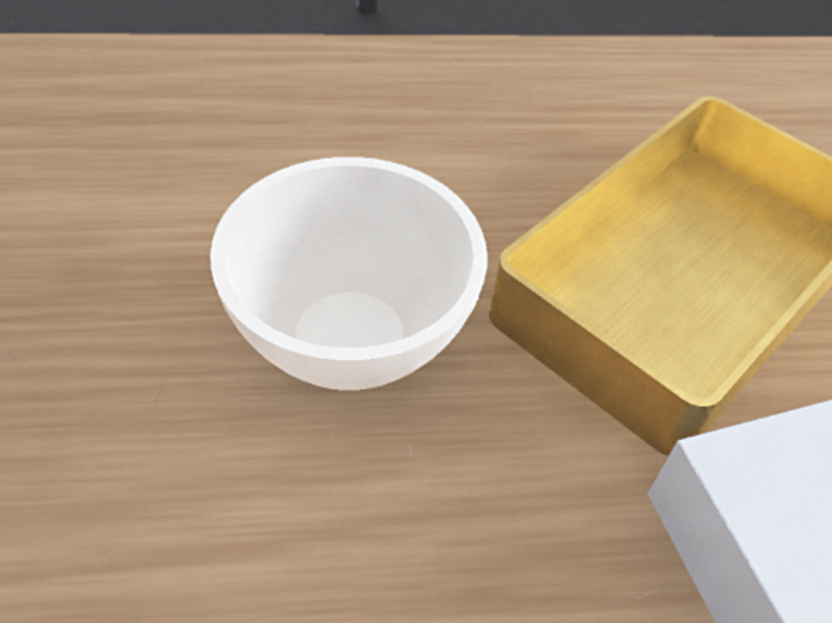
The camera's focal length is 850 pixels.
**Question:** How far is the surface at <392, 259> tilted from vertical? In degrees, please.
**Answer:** 31 degrees

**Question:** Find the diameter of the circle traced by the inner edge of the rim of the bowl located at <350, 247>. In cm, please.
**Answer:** 8.9 cm

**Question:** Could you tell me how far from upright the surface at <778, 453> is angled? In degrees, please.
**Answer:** 90 degrees

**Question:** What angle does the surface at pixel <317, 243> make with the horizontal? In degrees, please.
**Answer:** 61 degrees

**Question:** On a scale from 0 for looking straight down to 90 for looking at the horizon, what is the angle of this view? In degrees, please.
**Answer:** 39 degrees

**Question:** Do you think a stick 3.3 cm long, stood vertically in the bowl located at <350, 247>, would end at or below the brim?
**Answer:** Yes

